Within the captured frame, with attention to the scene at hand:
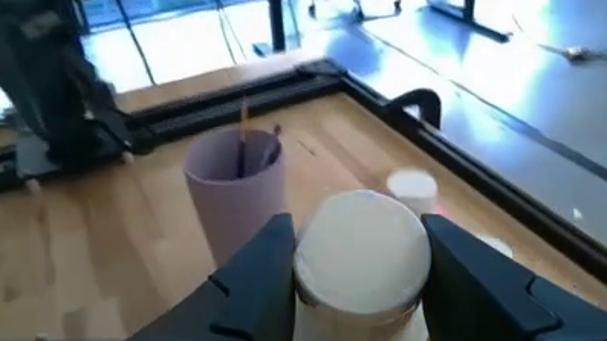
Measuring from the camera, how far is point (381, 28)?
3.221 metres

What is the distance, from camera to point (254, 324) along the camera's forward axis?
6.2cm

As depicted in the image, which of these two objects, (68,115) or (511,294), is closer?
(511,294)

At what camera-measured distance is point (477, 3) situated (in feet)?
11.402

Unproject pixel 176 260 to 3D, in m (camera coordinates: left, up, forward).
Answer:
(0.117, -0.083, 0.465)

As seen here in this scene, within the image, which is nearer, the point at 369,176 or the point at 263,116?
the point at 369,176

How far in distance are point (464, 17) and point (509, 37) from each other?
14.65 inches

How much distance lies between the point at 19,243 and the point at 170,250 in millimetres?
155

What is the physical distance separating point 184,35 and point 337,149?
2.956 m

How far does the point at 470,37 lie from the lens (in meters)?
3.020

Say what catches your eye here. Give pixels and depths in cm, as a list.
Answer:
- small white-capped bottle (361, 272): 9.0 cm

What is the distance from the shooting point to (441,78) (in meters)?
2.592

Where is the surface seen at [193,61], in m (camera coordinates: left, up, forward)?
(0.652, 0.647, 2.932)

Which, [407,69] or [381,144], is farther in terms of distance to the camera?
[407,69]

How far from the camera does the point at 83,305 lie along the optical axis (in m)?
0.428

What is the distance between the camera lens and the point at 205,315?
0.063 m

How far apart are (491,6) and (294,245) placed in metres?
3.782

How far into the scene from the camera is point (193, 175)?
0.372 m
